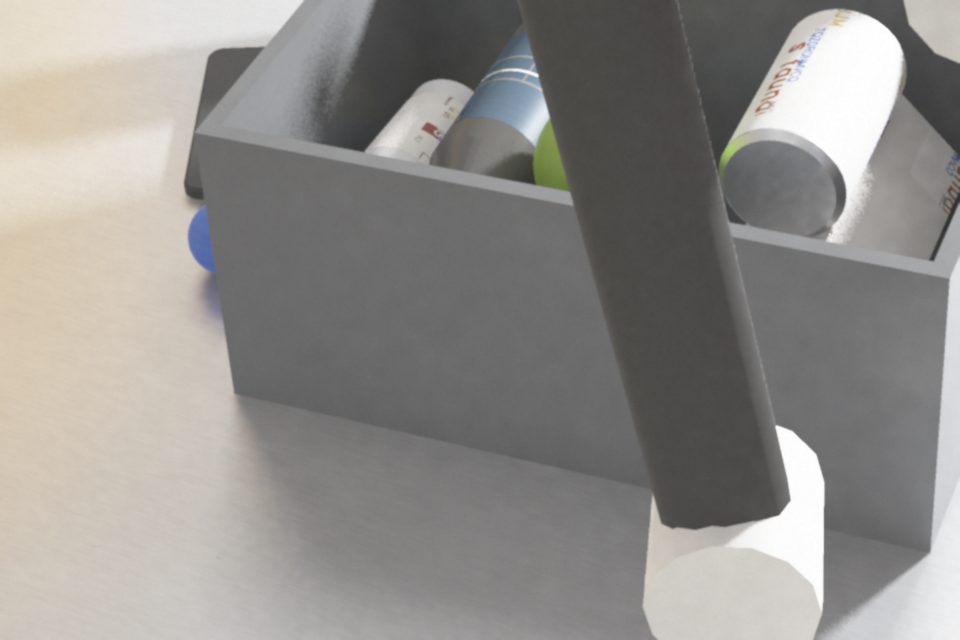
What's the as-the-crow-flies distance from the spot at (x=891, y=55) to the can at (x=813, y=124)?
approximately 0.3 ft

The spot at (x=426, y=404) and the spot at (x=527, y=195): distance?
approximately 0.5 ft

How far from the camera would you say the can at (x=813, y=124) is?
approximately 4.2 ft

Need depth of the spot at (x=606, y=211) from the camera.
approximately 3.1 ft

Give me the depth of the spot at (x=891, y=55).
approximately 4.4 ft

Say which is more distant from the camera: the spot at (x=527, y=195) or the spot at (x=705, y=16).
the spot at (x=705, y=16)

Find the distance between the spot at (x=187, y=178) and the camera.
approximately 5.0 ft

